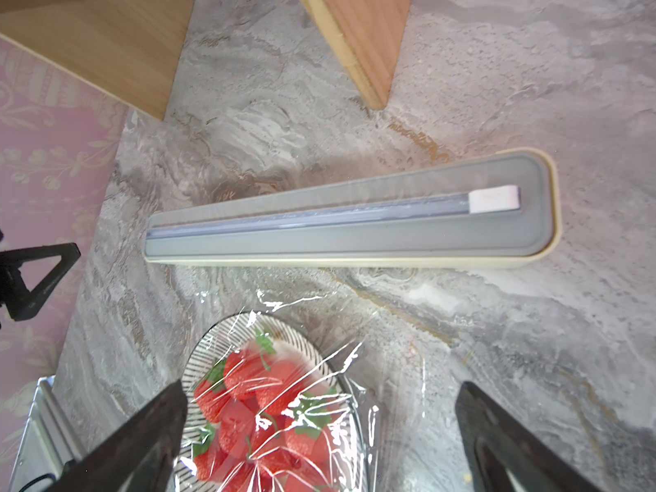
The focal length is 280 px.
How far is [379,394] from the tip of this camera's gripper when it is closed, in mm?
140

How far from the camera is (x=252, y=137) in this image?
0.330 m

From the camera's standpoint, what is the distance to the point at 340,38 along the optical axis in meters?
0.175

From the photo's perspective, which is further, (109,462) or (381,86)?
(381,86)

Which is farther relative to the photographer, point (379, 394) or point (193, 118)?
point (193, 118)

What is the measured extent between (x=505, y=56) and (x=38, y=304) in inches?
18.01

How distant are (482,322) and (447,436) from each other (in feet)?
0.247

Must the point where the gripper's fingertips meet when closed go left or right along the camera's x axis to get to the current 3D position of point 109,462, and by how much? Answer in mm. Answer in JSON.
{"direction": "left", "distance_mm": 46}

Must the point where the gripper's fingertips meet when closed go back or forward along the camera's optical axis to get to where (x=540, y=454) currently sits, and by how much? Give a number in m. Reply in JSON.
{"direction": "back", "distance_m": 0.027}

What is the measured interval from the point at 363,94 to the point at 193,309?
0.295 m

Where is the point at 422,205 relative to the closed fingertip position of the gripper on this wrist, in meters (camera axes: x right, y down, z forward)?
(0.056, -0.070, 0.060)

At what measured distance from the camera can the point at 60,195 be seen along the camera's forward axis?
0.501 metres

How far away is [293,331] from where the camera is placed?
226mm

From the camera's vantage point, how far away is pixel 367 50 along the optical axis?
0.201 meters

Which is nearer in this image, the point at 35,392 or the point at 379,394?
the point at 379,394

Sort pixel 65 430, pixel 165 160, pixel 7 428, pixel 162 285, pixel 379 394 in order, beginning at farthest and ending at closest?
pixel 7 428, pixel 65 430, pixel 165 160, pixel 162 285, pixel 379 394

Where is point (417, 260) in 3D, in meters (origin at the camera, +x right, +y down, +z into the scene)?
(0.052, 0.007, 0.162)

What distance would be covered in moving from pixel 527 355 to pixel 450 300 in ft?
0.167

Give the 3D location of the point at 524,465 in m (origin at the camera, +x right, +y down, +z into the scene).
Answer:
(0.046, 0.048, 0.067)

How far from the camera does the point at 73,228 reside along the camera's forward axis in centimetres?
52.7

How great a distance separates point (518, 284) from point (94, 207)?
0.712 m

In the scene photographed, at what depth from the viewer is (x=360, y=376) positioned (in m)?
0.226

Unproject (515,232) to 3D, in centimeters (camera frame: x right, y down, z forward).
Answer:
(9.0, -0.6, 13.7)

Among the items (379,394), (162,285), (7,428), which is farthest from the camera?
(7,428)

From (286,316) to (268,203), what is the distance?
0.108 m

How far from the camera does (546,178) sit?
5.33 inches

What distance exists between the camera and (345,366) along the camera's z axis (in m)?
0.233
